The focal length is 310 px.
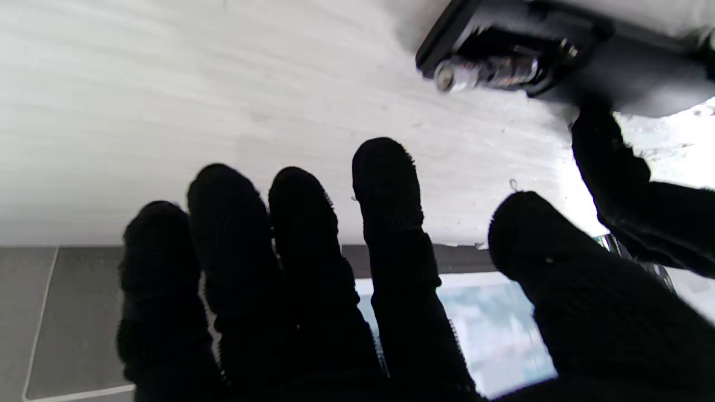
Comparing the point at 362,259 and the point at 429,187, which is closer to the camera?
the point at 429,187

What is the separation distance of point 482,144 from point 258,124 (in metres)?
0.137

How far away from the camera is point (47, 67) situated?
0.328ft

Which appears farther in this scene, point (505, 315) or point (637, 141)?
point (505, 315)

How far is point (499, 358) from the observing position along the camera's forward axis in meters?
0.603

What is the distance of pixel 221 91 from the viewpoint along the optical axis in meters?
0.121

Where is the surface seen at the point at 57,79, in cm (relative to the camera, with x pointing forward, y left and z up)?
(10.5, 10.4, 4.3)

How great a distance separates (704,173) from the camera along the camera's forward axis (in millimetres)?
321

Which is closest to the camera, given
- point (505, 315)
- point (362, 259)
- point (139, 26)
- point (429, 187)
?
point (139, 26)

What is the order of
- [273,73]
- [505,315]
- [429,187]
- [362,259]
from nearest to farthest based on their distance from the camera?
[273,73], [429,187], [362,259], [505,315]

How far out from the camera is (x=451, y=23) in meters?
0.096

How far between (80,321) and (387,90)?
1.316 ft

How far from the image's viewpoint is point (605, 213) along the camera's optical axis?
0.154 metres

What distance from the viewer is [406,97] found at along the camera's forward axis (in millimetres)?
139

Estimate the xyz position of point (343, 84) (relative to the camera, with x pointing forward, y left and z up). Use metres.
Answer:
(0.126, 0.004, 0.049)

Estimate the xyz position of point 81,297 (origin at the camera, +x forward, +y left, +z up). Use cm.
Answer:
(32.8, 29.7, -10.3)

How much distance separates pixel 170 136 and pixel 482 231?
47.1cm

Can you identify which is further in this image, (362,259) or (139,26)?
(362,259)

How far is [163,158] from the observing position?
0.165 metres

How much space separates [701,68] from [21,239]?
46.4 cm

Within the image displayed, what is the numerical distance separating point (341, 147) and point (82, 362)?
36.7cm

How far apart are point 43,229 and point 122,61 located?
23.5 centimetres

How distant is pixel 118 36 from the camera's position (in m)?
0.093
